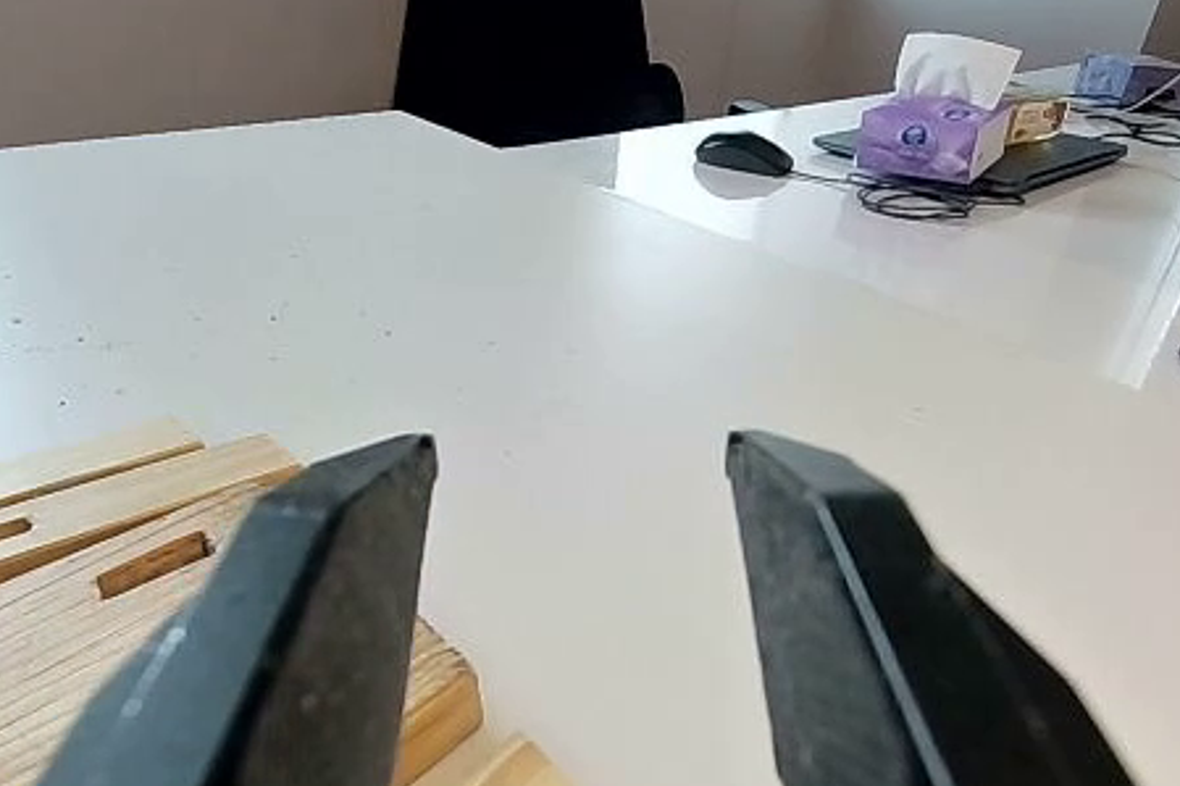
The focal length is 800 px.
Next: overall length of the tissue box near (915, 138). 13.5 centimeters.
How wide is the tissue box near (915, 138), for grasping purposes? 7.3 centimeters.
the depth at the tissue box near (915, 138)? 76.2 centimeters.
